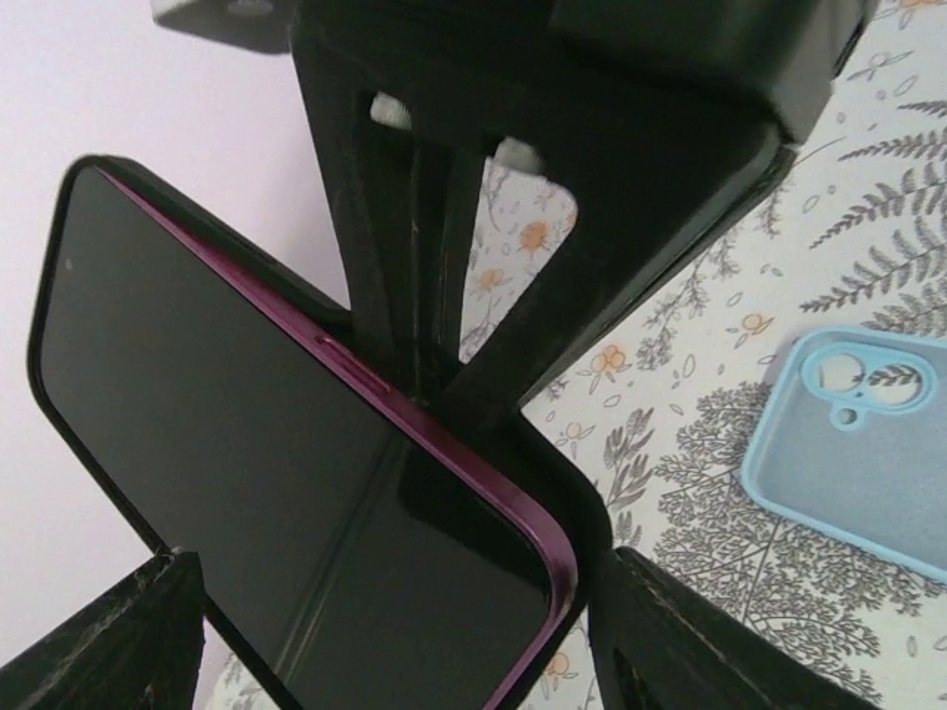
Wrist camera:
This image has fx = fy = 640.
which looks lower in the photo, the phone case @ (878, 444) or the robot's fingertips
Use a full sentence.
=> The robot's fingertips are lower in the photo.
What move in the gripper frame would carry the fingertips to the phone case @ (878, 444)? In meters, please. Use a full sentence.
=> In the gripper frame, the offset from the fingertips to the phone case @ (878, 444) is 0.175 m to the right, 0.054 m down and 0.123 m forward.
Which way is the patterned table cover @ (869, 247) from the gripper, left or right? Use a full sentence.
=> To bring the tool in line with the patterned table cover @ (869, 247), nudge it right.
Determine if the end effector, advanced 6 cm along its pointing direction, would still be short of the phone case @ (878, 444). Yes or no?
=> yes
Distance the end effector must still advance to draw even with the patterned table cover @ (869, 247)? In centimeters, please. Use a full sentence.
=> Along the gripper's pointing direction, the patterned table cover @ (869, 247) lies ahead of the fingertips by 18.1 cm.
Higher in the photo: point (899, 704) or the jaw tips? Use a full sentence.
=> In the photo, the jaw tips appear higher than point (899, 704).
